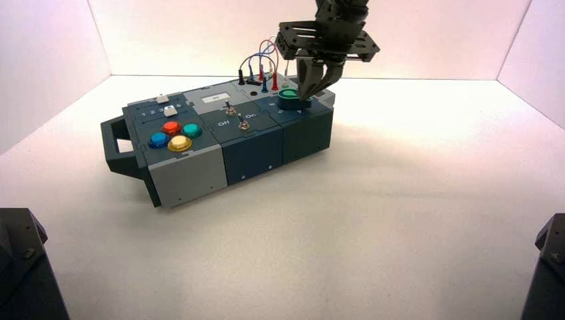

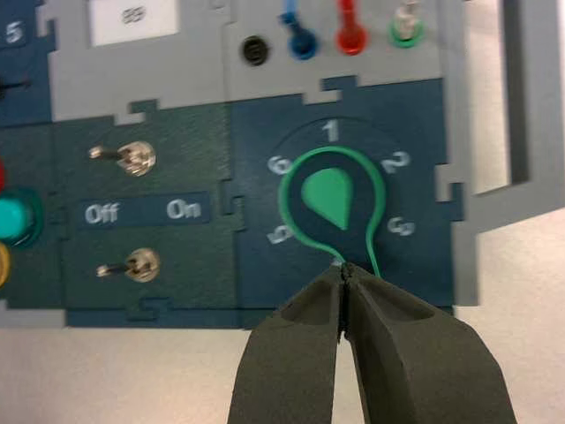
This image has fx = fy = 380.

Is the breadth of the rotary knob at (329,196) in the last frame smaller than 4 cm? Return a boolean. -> true
